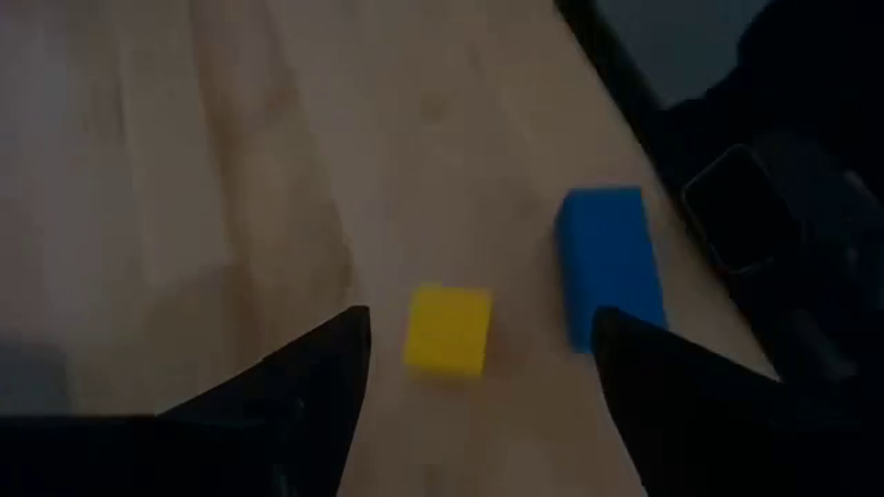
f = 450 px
Which side of the blue bar needs a block so the yellow cube at <449, 332> can't slide sideways into it, right or left, from the camera's view? Format: JSON
Answer: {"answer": "left"}
If the blue bar were pushed to the left in the image, would it end up nearer the photo's centre? Format: JSON
Answer: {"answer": "yes"}
